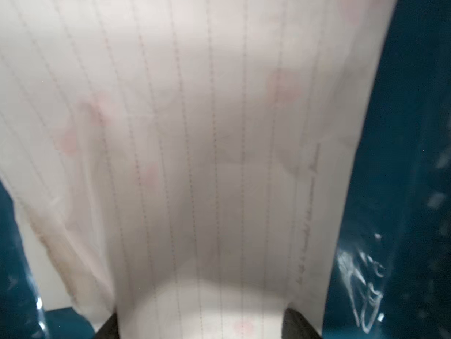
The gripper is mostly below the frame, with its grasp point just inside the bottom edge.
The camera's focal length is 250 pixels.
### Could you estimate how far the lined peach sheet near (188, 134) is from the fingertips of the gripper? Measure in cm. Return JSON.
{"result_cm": 7.0}

